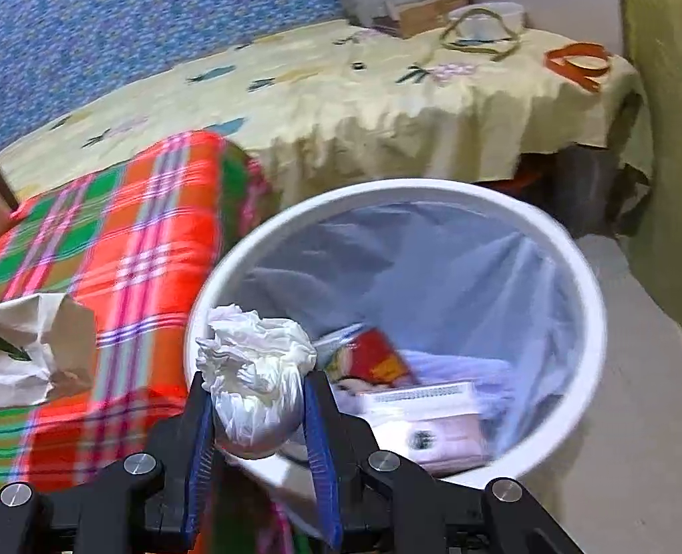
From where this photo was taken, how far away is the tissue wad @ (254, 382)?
about 10.3 cm

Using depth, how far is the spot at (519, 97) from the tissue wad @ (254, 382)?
about 73.0 cm

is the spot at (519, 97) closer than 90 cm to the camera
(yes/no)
yes

